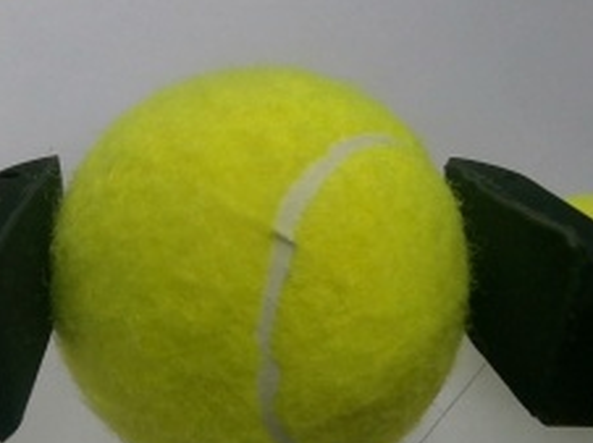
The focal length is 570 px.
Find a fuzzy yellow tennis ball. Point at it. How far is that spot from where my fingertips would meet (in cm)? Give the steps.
Where the fingertips would meet: pixel (239, 221), depth ≈ 10.8 cm
Fuzzy yellow tennis ball: pixel (258, 247), depth ≈ 7.7 cm
Ahead = object depth - fingertip depth = 7.7 - 10.8 = -3.1 cm
Right of the fingertips ≈ 0.1 cm
Down from the fingertips ≈ 0.5 cm
Straight-line distance = √(ahead² + right² + down²) = √((-3.1)² + 0.1² + 0.5²) = 3.1 cm
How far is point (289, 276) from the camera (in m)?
0.077
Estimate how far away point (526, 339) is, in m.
0.088
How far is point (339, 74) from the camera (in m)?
0.291
